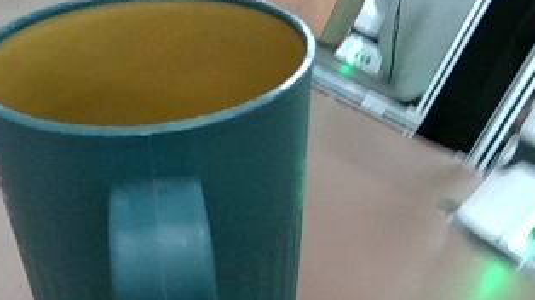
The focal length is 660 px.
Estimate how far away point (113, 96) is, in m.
0.184
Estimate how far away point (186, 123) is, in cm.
12.3
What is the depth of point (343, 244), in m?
0.630
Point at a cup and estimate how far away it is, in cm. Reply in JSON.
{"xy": [143, 229], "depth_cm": 11.7}
